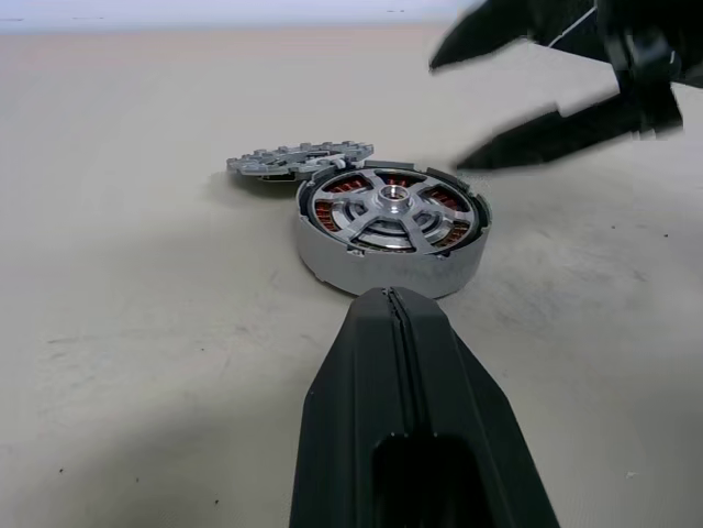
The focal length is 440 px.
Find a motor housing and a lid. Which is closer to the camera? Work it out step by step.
Motor housing: at (387, 264), depth ~ 17.7 cm
Lid: at (297, 161), depth ~ 25.7 cm
Comparison: 17.7 < 25.7
Closer: motor housing
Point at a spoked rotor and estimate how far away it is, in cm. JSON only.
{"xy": [391, 209], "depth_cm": 20.3}
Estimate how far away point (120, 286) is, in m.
0.185
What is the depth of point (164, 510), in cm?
11.4
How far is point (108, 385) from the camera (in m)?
0.146
